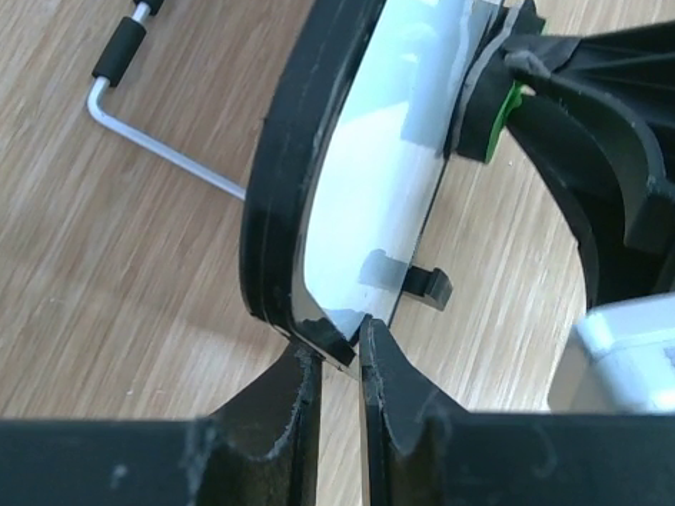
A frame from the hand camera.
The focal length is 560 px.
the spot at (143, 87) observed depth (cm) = 23
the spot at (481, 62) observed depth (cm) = 21
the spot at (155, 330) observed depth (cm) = 23
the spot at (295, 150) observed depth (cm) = 8
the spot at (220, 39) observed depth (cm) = 24
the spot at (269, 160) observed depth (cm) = 8
